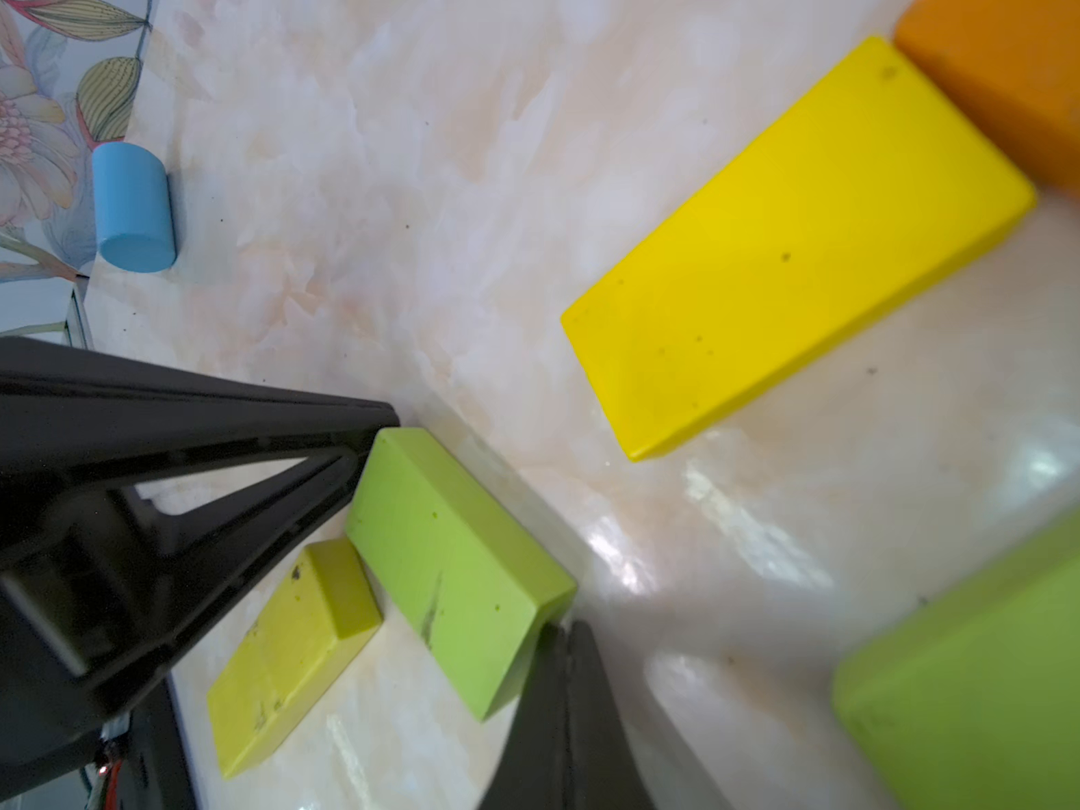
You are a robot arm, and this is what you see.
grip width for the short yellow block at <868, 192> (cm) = 3.0
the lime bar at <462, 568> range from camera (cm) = 9.7
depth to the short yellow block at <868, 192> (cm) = 6.2
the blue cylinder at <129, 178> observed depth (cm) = 23.3
